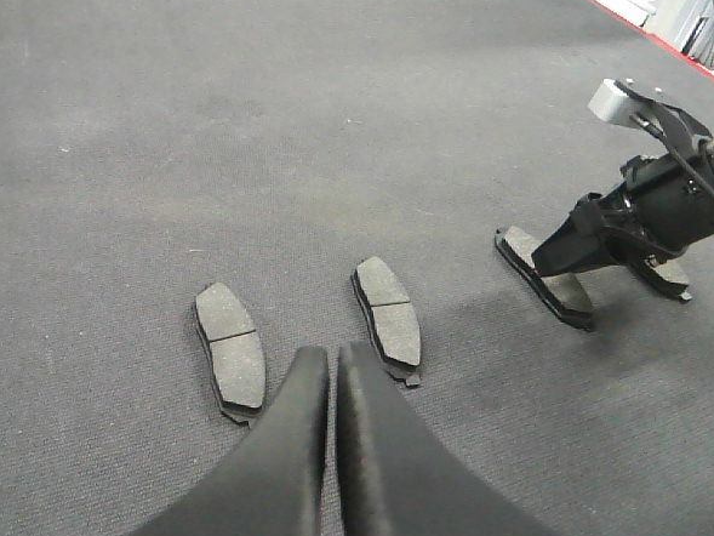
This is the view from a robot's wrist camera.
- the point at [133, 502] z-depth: 12.7in
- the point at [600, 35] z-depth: 36.4in
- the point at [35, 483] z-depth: 12.6in
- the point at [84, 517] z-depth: 12.3in
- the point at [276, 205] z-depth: 19.9in
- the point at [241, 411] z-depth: 14.4in
